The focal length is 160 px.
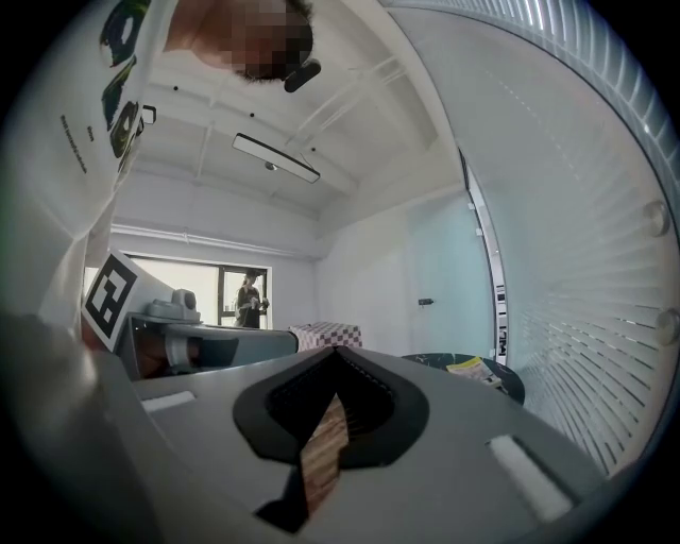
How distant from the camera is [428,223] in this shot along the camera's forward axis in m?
2.025

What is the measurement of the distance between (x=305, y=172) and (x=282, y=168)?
326 millimetres

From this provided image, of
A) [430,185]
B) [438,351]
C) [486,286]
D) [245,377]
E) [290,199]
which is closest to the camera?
[245,377]

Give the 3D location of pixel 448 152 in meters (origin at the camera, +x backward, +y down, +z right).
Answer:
(-1.704, -1.628, 1.511)

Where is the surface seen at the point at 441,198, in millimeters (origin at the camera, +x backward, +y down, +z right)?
(-1922, -978, 1399)

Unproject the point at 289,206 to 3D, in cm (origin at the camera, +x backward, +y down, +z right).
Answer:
(-338.6, -138.6, -117.8)

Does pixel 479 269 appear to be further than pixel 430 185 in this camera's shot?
No

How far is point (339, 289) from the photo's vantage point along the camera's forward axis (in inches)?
122.69

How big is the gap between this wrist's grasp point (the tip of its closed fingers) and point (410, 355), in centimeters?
114.9

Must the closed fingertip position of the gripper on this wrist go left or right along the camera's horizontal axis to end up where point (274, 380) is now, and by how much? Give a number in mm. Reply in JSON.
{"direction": "left", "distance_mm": 23}

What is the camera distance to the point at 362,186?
3.040 metres

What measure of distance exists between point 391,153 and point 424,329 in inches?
117.49

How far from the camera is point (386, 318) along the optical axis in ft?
7.645

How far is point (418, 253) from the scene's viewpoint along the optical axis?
209.3 cm

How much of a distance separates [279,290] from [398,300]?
227.3 cm

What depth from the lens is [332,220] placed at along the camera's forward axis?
3565mm

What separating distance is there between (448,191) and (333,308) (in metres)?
2.846

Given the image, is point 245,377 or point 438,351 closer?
point 245,377

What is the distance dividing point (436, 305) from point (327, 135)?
9.557 feet

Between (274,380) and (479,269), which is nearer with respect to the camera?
(274,380)

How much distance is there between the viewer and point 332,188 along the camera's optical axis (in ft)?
10.617

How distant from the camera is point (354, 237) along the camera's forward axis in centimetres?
301.7

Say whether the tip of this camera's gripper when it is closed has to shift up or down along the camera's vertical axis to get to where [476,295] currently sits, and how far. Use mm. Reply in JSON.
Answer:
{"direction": "down", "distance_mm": 274}

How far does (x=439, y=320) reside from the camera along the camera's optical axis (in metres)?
1.777

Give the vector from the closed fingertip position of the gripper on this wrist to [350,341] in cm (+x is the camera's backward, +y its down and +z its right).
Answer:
(-177.4, 86.7, 11.2)

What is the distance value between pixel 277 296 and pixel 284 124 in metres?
2.959

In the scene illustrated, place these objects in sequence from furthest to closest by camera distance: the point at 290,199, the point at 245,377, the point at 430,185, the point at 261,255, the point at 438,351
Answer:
1. the point at 290,199
2. the point at 261,255
3. the point at 430,185
4. the point at 438,351
5. the point at 245,377
